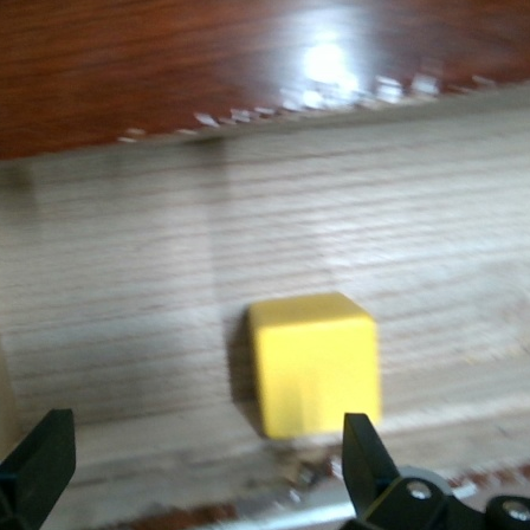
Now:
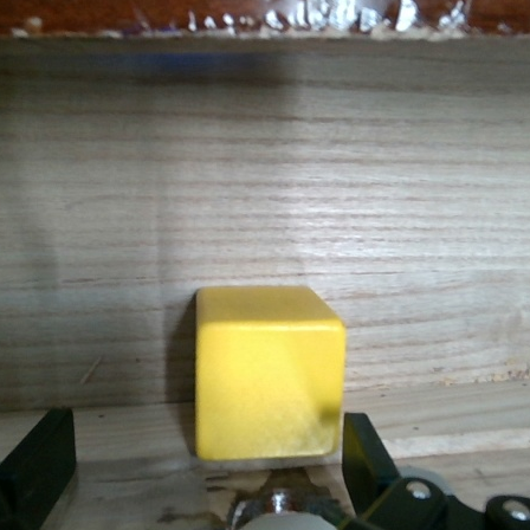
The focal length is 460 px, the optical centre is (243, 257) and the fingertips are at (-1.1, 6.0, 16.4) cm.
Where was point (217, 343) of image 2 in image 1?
[269, 345]
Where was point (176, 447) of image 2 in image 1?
[248, 433]
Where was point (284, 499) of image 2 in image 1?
[341, 464]
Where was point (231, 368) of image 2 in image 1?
[284, 365]
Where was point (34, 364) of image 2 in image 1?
[122, 380]
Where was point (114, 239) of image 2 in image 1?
[176, 271]
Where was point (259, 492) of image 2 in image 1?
[318, 460]
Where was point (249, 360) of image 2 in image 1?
[297, 356]
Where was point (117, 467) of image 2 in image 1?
[202, 453]
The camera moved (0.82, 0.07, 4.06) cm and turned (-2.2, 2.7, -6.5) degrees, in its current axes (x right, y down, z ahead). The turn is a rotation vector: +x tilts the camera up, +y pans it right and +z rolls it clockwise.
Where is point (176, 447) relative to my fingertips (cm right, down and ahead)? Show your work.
In image 1: (248, 433)
Lens distortion: small
With the camera's turn undone = (248, 433) rotated by (2.2, -2.7, 6.5) degrees = (208, 412)
Parallax in y = 412 - 447 = -35 px
Pixels from centre = 412 - 257 = 155 px
Depth = (focal length · move down - pixels from centre · move ahead) / parallax = (460 · 0.07 - 155 · 4.06) / (-35) = (32.2 - 629.3) / (-35) = -597.1 / (-35) = 17.1 cm
Right of the camera = (x - centre x) · depth / focal length = (176 - 243) · 17.1 / 460 = -2.5 cm
Down from the camera = (y - centre y) · depth / focal length = (447 - 257) · 17.1 / 460 = 7.1 cm
Offset = (right, down, depth) - fingertips = (-2.5, 7.1, 17.1) - (-1.1, 6.0, 16.4) = (-1.4, 1.1, 0.7) cm
Between the fingers? maybe
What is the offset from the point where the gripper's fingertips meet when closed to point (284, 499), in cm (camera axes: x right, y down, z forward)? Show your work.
In image 1: (341, 464)
Lens distortion: small
With the camera's turn undone = (341, 464) rotated by (2.2, -2.7, 6.5) degrees = (295, 450)
Parallax in y = 450 - 499 = -49 px
Pixels from centre = 450 - 257 = 193 px
Depth = (focal length · move down - pixels from centre · move ahead) / parallax = (460 · 0.07 - 193 · 4.06) / (-49) = (32.2 - 783.58) / (-49) = -751.38 / (-49) = 15.3 cm
Right of the camera ≈ 1.4 cm
Down from the camera ≈ 8.2 cm
Offset = (right, down, depth) - fingertips = (1.4, 8.2, 15.3) - (-1.1, 6.0, 16.4) = (2.5, 2.2, -1.1) cm
Between the fingers? no
